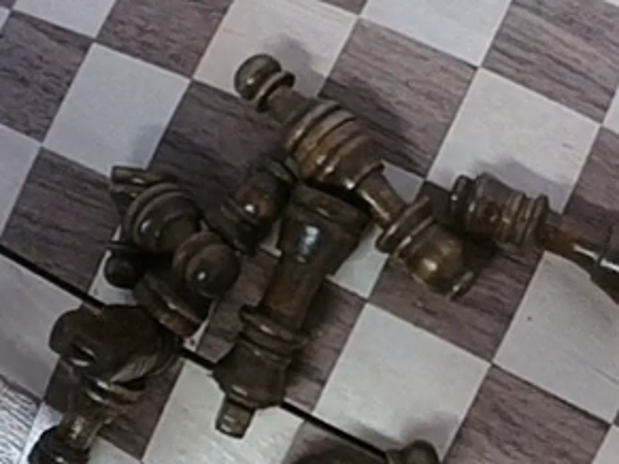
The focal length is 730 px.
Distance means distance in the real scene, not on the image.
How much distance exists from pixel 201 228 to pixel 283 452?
53mm

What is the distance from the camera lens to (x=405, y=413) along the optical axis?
155mm

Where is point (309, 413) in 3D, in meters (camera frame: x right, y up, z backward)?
(0.000, -0.040, -0.159)

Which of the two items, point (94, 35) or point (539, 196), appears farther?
point (94, 35)

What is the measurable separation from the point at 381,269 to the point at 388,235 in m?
0.01

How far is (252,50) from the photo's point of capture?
172 mm

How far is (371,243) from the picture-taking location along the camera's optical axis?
0.16 meters

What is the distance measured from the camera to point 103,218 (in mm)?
173

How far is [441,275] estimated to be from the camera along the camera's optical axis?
0.478ft

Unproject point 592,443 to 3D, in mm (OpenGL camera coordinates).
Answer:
(62, -45, -147)

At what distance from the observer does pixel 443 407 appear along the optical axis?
15.4 cm

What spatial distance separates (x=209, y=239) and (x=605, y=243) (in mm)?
81

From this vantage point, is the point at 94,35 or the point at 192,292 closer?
the point at 192,292

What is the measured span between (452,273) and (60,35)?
0.12 meters

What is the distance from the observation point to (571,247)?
14.5 centimetres

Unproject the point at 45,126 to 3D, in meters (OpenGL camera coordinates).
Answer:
(-0.068, 0.028, -0.180)

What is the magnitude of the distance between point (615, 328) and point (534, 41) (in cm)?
6.8

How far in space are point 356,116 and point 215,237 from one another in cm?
4.4

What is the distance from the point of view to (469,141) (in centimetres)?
16.1

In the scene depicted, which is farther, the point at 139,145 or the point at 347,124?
the point at 139,145

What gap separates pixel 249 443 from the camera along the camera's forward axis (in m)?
0.16
